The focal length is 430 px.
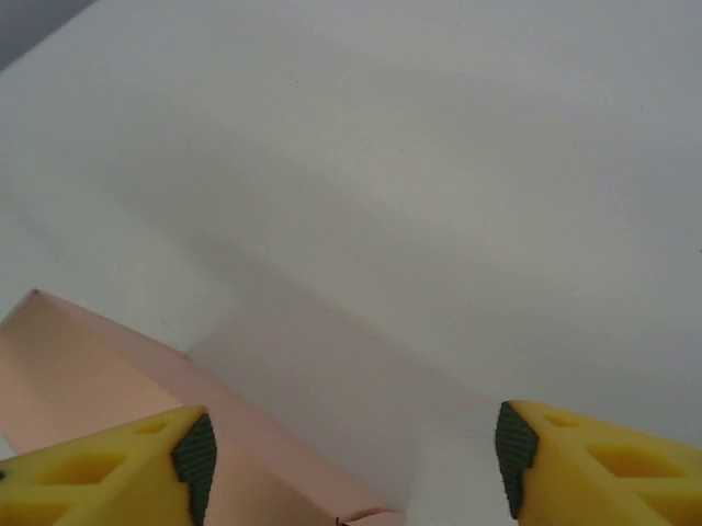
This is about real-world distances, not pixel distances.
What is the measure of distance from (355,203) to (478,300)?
10.2cm

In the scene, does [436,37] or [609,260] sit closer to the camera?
[609,260]

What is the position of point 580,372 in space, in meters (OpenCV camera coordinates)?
(0.111, 0.054, 0.208)

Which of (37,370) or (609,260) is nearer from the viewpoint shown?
(37,370)

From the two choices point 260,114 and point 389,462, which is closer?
point 389,462

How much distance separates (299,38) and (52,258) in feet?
0.893

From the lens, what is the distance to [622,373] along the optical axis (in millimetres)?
204

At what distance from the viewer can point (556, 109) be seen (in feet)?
0.946

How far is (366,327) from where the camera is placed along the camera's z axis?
9.45 inches

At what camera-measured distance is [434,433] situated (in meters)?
0.207

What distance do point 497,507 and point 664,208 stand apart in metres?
0.186

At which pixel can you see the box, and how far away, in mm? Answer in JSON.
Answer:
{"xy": [88, 373], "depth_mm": 155}

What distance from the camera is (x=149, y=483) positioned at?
0.070 metres

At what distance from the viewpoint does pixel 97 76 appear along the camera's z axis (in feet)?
1.377

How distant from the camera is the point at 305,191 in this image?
0.295m

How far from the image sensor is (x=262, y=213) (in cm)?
29.4

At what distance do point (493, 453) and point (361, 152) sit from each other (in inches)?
8.08

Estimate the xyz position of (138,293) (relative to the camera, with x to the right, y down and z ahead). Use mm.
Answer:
(-142, 20, 282)
